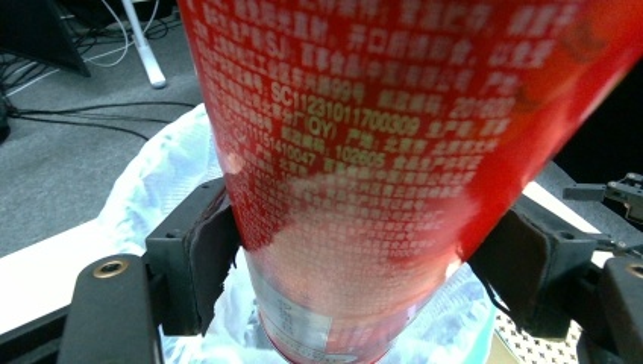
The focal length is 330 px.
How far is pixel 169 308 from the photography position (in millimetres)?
72

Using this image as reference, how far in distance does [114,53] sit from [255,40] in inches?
83.74

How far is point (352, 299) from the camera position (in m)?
0.07

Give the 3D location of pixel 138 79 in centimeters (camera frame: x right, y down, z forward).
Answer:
(-91.0, -51.1, 162.8)

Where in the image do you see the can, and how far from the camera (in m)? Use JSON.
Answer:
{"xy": [364, 152], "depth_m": 0.044}

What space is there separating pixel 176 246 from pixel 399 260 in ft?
0.15

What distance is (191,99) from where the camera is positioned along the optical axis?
158.1 centimetres

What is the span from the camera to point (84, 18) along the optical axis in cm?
175.9

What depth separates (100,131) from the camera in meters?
1.41

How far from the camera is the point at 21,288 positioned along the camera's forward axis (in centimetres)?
41.3

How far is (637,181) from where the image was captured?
0.38 m

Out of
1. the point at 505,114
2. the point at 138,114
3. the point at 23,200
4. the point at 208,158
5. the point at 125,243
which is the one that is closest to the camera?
the point at 505,114

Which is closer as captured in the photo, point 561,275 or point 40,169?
point 561,275

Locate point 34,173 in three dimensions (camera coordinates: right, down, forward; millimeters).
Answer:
(-1103, -33, 1252)

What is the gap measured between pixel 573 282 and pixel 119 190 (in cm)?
21.9

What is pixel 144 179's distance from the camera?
0.688 feet

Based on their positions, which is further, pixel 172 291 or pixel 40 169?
pixel 40 169

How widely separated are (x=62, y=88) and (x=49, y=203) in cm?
67.1
